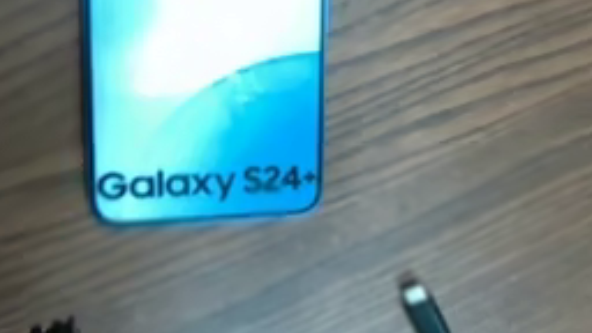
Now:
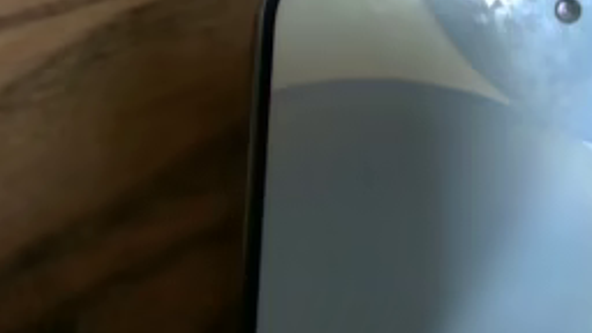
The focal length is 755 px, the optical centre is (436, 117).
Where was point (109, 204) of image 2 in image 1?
out of view
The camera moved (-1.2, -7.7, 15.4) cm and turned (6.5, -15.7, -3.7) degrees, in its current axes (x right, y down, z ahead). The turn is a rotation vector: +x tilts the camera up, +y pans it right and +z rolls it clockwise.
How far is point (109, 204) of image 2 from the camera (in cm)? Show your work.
In image 1: out of view, so can't triangulate
Estimated depth ≈ 9.7 cm
